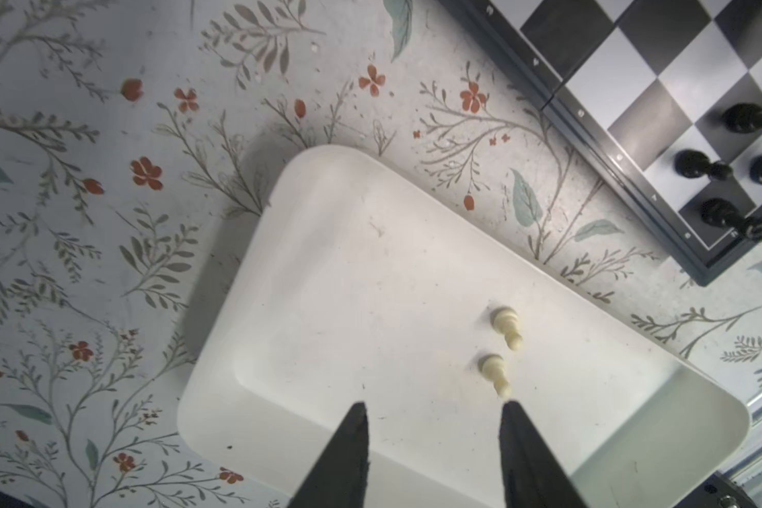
Input: In a per-half count of items, which half's total, right or left, does the board seen at (x=646, y=21) add to?
Output: right
Input: Tallying items from right to left across the image, does the black chessman seen at (x=718, y=212) get tallied before the cream-white pawn seen at (x=492, y=364)?
Output: yes
Input: If the black chessman seen at (x=718, y=212) were knocked directly away from the cream-white pawn seen at (x=492, y=364), would it slide toward the left or right edge of the picture?
Output: right
